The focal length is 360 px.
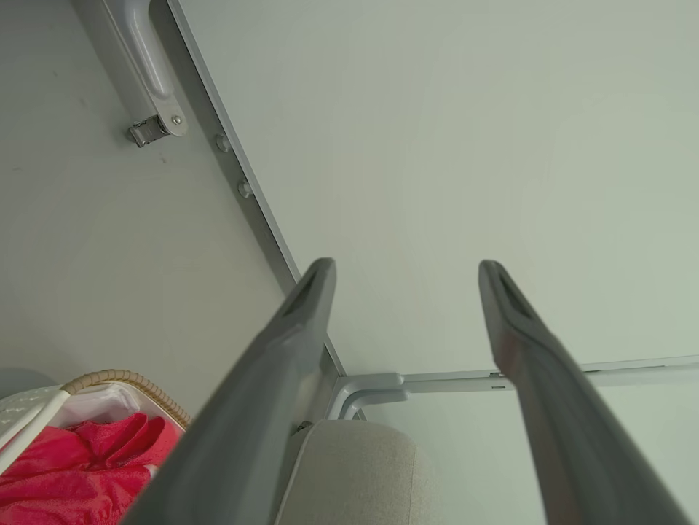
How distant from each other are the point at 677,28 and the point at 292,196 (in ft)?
2.03

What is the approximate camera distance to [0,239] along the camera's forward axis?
388mm

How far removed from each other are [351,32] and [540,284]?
0.54 metres

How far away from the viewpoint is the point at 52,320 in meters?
0.42

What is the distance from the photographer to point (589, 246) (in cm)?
57.5

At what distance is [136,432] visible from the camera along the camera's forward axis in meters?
0.38

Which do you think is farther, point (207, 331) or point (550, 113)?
point (207, 331)

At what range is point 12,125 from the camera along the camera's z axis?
404 mm

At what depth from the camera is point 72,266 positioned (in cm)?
45.1

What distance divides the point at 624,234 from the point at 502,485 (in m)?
0.89

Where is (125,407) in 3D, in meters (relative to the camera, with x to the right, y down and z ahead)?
(-0.218, 0.141, 0.374)

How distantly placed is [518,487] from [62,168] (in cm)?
131.0

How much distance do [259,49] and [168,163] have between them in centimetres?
22.6

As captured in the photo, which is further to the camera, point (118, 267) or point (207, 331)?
point (207, 331)

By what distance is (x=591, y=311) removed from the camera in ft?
2.13

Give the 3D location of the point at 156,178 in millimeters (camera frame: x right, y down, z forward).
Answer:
(-290, -128, 569)

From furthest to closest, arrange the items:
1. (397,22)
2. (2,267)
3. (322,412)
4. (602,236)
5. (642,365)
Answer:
1. (322,412)
2. (642,365)
3. (602,236)
4. (397,22)
5. (2,267)

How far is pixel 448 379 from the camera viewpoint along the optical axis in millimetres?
865

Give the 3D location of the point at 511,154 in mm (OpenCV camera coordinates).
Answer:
(252, -170, 527)

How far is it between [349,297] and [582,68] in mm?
578

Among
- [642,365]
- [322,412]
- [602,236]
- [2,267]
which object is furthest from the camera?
[322,412]

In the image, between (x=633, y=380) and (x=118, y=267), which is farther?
(x=633, y=380)

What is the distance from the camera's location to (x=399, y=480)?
1.890 feet
